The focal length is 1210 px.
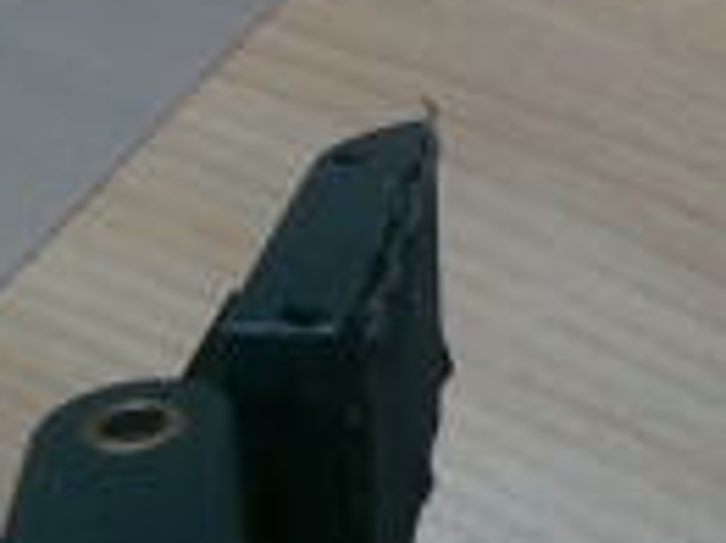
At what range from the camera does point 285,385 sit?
7.6 centimetres

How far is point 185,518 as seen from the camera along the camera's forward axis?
2.57 inches

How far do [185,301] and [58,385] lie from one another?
2.2 centimetres

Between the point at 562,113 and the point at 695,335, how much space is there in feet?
0.161

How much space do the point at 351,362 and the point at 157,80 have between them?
15.2 cm

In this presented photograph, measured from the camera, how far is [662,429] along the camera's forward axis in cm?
17.7

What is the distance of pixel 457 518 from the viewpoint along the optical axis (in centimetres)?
17.6

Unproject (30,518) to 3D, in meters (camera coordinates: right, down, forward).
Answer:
(-0.016, 0.012, 0.066)

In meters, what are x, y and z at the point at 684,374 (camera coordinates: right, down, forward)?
(0.049, 0.016, 0.181)

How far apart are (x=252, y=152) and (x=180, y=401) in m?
0.144

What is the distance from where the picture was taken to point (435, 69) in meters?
0.220

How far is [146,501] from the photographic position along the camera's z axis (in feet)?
0.219

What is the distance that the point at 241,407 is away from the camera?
76 mm

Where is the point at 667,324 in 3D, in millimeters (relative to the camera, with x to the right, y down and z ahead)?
(48, 8, 186)

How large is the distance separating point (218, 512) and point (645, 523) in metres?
0.118

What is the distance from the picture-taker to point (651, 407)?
0.179 m

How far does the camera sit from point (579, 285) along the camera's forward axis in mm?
192
